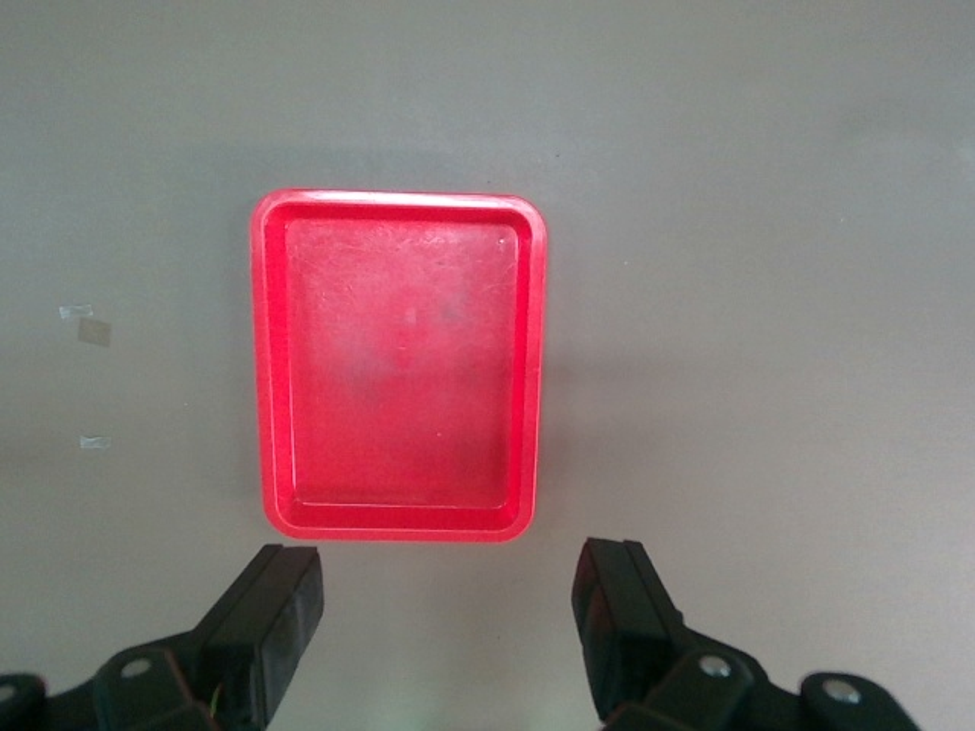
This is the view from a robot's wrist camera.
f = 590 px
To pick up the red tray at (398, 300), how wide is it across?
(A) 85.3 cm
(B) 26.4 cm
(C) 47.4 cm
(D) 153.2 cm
B
